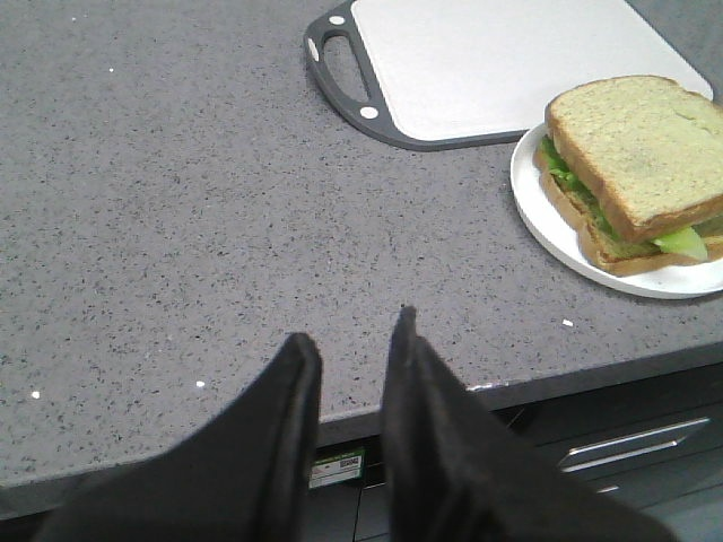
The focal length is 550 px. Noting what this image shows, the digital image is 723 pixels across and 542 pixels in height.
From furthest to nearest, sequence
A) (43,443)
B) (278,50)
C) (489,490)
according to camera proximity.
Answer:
1. (278,50)
2. (43,443)
3. (489,490)

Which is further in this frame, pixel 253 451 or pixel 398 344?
pixel 398 344

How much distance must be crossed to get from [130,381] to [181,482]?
11.00 inches

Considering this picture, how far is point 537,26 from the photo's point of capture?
1.868 feet

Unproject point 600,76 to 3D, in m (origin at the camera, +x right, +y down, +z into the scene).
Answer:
(0.220, -0.157, 0.517)

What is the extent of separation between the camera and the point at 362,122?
459 millimetres

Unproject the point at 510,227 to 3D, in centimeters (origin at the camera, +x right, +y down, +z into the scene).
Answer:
(10.7, -1.3, 40.2)

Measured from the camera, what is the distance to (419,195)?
0.419 m

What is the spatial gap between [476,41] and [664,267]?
29.1cm

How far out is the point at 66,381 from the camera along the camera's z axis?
12.39 inches

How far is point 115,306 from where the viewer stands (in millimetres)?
346

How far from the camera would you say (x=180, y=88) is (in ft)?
1.611

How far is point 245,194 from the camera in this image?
16.20 inches

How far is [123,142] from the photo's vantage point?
0.442 meters

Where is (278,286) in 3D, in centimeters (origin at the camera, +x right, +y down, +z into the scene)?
(-5.5, 2.6, 36.1)

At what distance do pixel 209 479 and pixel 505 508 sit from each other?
0.112 feet

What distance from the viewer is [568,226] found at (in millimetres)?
402

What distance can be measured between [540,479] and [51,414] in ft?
1.007

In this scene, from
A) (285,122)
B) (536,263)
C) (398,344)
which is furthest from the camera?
(285,122)

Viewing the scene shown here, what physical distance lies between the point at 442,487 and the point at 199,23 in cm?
57.2

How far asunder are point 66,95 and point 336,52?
0.242m

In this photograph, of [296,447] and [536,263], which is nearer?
[296,447]

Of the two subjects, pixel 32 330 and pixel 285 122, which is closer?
pixel 32 330
